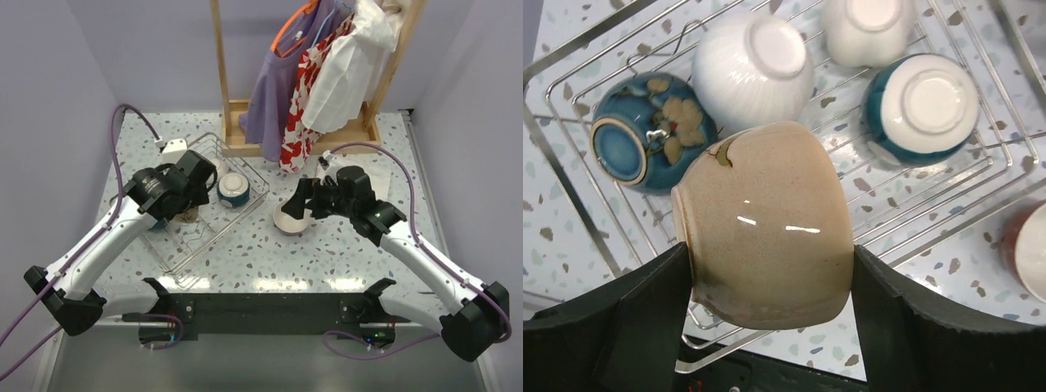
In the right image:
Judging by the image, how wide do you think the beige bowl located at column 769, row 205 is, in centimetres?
7.0
